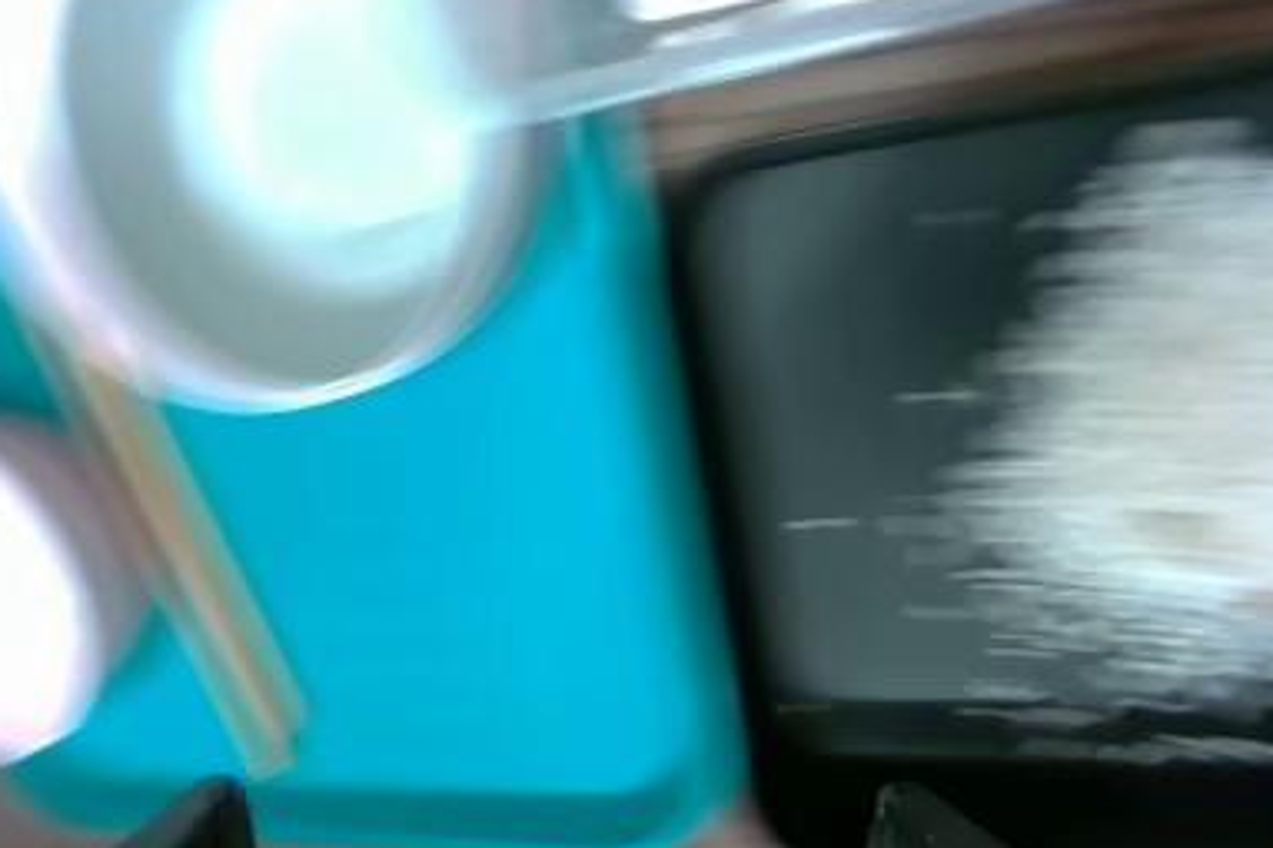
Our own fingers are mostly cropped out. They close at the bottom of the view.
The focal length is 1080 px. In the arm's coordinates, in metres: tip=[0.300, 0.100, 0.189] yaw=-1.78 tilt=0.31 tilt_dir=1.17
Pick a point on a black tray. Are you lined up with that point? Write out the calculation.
Black tray: pixel (855, 237)
Where the gripper would land: (793, 313)
Gap right in the image: about 0.013 m
Gap up in the image: about 0.019 m
Image right, in the arm's axes = (cos(yaw), sin(yaw)) = (cos(-1.78), sin(-1.78)) = (-0.208, -0.978)
Image up, in the arm's axes = (-sin(yaw), cos(yaw)) = (0.978, -0.208)
Move = gap right * image right + gap up * image up = 0.013 * (-0.208, -0.978) + 0.019 * (0.978, -0.208) = (0.016, -0.017) m
New position = tip + move = (0.300, 0.100) + (0.016, -0.017) = (0.316, 0.083) m
Distance to move = sqrt(0.016^2 + (-0.017)^2) = 0.023 m
Lined up (within 0.02 m)? 0.023 >= 0.02, so no
